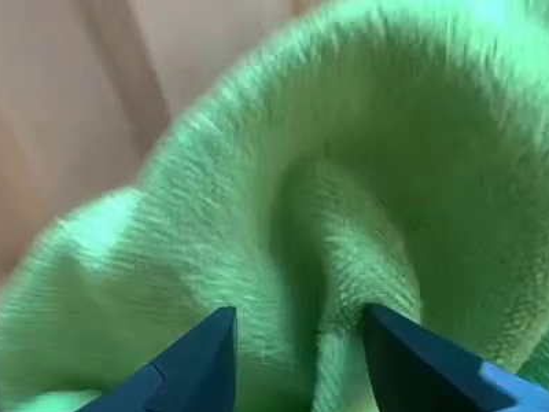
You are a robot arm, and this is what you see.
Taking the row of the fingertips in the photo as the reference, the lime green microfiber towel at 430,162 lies above it.
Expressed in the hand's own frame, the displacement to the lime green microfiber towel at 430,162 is 2.8 centimetres right, 3.9 centimetres up and 0.6 centimetres forward.
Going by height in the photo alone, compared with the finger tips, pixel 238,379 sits lower.
